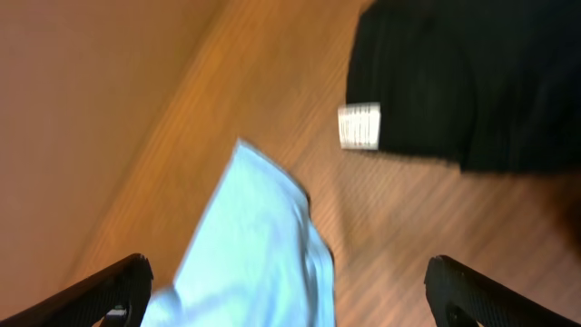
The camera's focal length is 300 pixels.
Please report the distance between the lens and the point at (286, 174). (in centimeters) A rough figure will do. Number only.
25
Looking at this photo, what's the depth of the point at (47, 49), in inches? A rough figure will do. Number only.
9
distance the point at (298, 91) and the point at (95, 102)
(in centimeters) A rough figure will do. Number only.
19
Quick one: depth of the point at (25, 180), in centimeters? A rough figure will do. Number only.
27
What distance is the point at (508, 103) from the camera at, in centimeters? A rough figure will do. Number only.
17
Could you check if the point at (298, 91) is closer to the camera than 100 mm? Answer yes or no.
No
